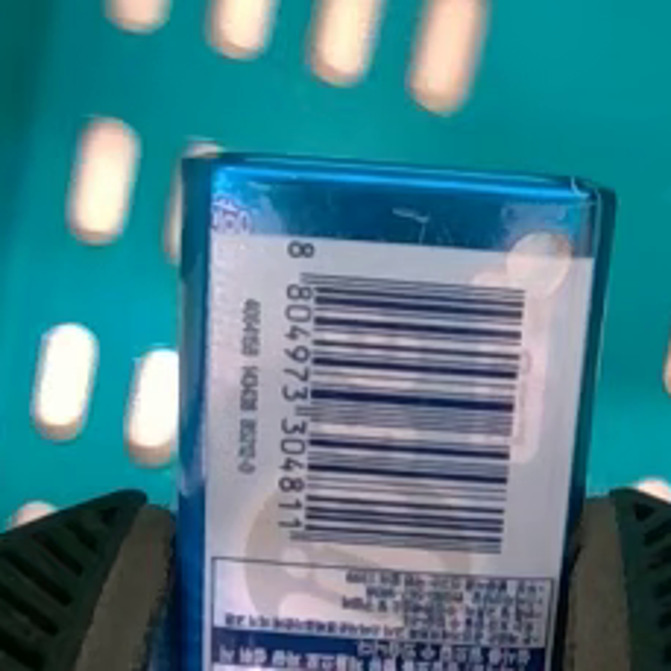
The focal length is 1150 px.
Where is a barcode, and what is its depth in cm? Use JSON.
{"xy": [414, 373], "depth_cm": 10.9}
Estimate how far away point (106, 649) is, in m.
0.097
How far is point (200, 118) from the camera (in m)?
0.196
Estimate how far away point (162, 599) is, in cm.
10.7
